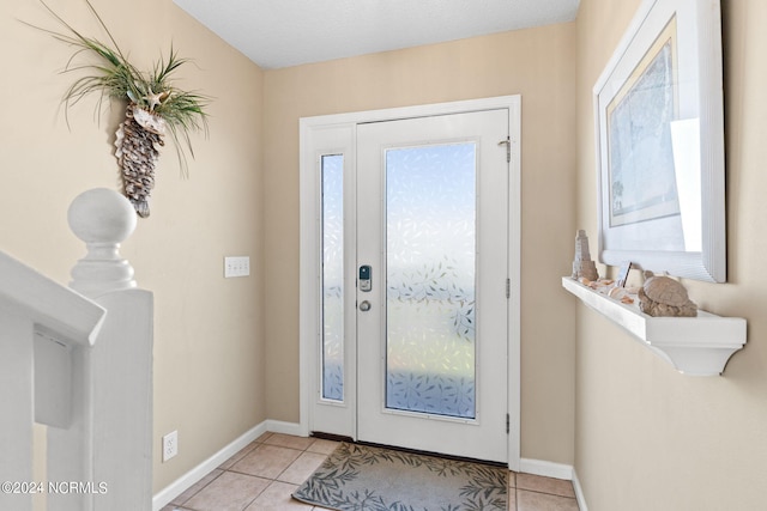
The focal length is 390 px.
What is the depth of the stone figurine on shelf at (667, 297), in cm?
70.6
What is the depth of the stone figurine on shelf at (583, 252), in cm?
148.3
